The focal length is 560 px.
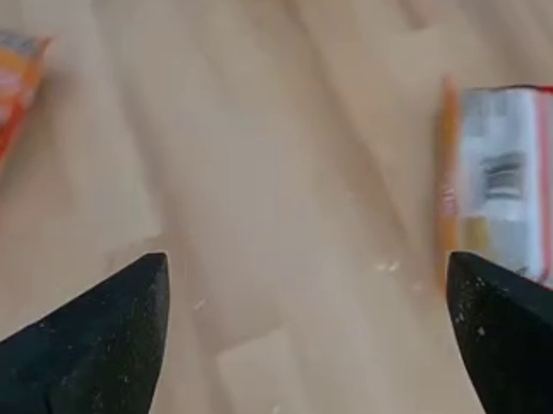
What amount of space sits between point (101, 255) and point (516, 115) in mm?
266

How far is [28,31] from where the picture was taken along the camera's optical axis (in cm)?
38.7

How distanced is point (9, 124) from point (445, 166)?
0.269m

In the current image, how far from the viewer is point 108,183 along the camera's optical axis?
0.354 metres

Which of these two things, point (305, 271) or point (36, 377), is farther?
point (305, 271)

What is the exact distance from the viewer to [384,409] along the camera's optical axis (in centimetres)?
31.9

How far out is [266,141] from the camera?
367 millimetres

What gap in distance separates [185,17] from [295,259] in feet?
0.631

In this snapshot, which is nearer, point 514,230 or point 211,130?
point 514,230

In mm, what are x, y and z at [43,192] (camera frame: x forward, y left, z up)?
(351, 149, 9)

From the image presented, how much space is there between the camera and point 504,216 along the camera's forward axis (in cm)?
32.0

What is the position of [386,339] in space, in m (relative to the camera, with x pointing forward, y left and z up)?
(0.331, -0.064, -0.077)

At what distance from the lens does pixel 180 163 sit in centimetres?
36.1

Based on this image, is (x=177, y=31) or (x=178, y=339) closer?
(x=178, y=339)

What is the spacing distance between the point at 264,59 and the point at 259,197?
10.3 cm

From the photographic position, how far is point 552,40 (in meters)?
0.399

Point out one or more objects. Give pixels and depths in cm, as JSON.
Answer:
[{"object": "loose packet", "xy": [541, 194], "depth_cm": 32.1}]

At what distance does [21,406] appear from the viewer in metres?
0.054
